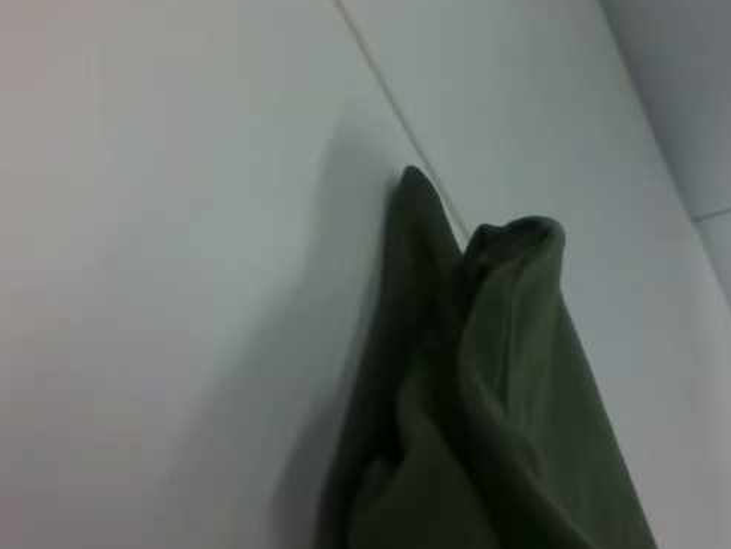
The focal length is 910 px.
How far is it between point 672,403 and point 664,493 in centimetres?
10.5

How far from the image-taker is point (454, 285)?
27.5 centimetres

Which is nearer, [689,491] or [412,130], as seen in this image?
[412,130]

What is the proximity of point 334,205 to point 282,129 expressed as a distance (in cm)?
2.7

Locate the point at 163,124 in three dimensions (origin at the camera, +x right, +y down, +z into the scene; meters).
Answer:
(-0.043, -0.032, 0.193)

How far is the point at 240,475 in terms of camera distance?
0.182 meters

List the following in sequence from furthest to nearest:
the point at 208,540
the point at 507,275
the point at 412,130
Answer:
the point at 412,130 > the point at 507,275 > the point at 208,540

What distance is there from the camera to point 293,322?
0.216m

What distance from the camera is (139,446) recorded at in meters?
0.159

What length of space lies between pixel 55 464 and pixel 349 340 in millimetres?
107

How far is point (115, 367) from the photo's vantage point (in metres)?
0.159

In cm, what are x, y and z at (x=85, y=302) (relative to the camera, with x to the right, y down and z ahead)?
(-4.9, 0.5, 15.7)

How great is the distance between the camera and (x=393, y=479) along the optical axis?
0.666 ft

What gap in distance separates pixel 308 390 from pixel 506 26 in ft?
1.093

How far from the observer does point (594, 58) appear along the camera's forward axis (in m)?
0.707

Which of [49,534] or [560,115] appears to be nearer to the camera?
[49,534]

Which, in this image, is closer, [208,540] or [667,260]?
[208,540]

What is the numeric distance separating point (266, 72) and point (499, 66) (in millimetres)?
236

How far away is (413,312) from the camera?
0.263 m

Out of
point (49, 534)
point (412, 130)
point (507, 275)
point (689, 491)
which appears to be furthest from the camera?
point (689, 491)

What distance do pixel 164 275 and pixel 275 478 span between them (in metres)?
0.049

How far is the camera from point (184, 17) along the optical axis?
213 millimetres

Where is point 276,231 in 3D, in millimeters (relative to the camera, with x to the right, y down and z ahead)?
(-22, -10, 221)
